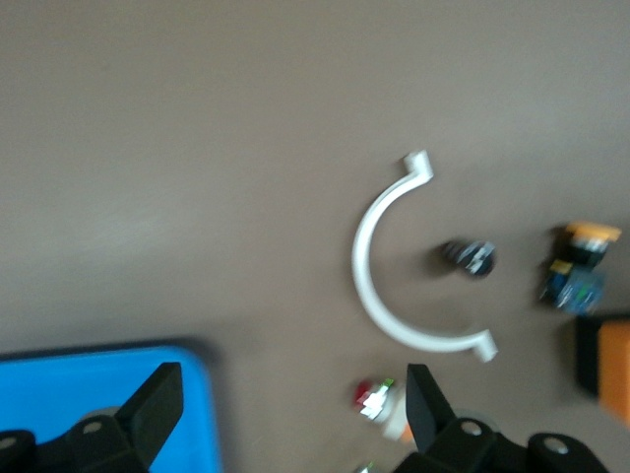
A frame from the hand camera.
jaw tip to the blue tray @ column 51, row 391 distance: 332 mm
